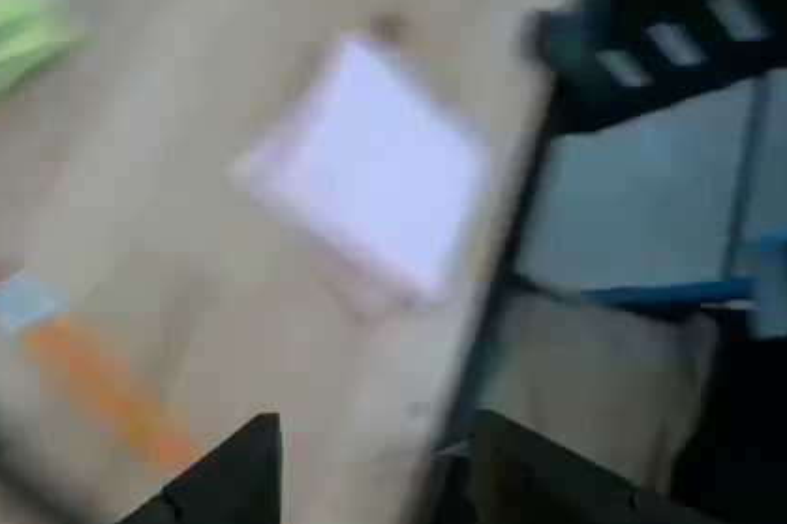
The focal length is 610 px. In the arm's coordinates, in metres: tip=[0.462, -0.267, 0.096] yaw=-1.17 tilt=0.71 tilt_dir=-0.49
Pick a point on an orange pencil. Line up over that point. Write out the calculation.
Orange pencil: at (109, 404)
Where the gripper would land: (192, 409)
Gap right in the image ≈ -0.023 m
Gap up in the image ≈ 0.001 m
Image right, in the arm's axes = (cos(yaw), sin(yaw)) = (cos(-1.17), sin(-1.17)) = (0.390, -0.921)
Image up, in the arm's axes = (-sin(yaw), cos(yaw)) = (0.921, 0.390)
Move = gap right · image right + gap up · image up = -0.023 · (0.390, -0.921) + 0.001 · (0.921, 0.390) = (-0.008, 0.022) m
Target = tip + move = (0.462, -0.267) + (-0.008, 0.022) = (0.454, -0.245) m
Length of the move = √((-0.008)² + 0.022²) = 0.023 m
Lined up before moving (within 0.02 m)? 0.023 ≥ 0.02, so no
